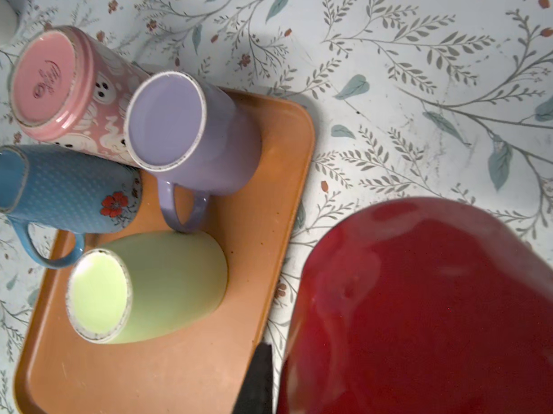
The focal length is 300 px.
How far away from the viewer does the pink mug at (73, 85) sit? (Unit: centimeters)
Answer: About 21.2 centimeters.
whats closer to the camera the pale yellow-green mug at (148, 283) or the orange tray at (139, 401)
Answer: the pale yellow-green mug
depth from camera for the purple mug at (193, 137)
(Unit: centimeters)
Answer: 21.4 centimeters, roughly.
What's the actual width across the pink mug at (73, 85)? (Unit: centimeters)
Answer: Around 9.0 centimeters, I'd say.
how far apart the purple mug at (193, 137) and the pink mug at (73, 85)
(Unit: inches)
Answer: 3.5 inches or so.
